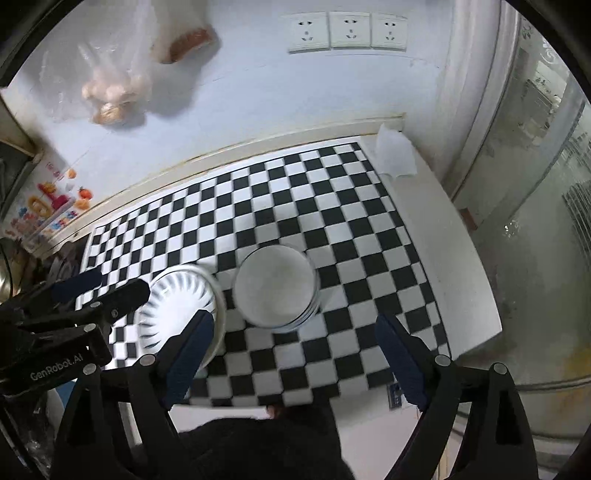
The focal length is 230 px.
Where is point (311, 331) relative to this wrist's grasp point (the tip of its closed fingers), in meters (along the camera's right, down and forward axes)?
(0.021, 0.087, 0.206)

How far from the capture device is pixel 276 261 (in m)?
0.306

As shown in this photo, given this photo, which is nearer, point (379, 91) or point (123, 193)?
point (379, 91)

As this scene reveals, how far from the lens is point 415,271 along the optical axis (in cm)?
35.0

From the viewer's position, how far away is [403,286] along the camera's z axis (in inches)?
13.52

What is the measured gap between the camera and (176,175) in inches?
20.68

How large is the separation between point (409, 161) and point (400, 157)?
0.068 ft

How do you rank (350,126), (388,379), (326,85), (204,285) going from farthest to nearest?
(350,126)
(326,85)
(204,285)
(388,379)

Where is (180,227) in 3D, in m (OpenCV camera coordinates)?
(-0.261, -0.053, 0.464)

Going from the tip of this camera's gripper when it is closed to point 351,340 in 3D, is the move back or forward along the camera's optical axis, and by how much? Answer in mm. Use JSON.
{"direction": "forward", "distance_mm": 191}

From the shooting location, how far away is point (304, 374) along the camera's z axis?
0.307 metres

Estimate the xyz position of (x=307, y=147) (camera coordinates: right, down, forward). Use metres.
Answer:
(0.025, -0.248, 0.511)

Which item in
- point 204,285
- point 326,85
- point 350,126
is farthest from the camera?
point 350,126

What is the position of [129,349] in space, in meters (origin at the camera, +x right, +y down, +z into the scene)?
(-0.347, 0.206, 0.350)

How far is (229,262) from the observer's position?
1.333ft

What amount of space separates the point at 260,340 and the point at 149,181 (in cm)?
51.4

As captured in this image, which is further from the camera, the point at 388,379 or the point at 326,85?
the point at 326,85

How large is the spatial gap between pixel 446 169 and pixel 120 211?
914 mm

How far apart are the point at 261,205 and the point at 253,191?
0.156 feet

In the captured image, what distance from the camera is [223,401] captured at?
29.8 centimetres

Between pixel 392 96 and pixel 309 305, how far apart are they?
1.710ft

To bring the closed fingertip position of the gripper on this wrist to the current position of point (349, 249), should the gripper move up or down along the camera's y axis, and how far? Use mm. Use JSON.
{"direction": "up", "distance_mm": 38}

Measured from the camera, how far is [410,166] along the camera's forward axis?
42.3cm

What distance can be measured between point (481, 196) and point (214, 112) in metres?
0.633

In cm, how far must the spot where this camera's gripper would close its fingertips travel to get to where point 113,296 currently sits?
11.1

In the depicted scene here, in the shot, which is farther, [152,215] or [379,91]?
[152,215]

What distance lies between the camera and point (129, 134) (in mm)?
385
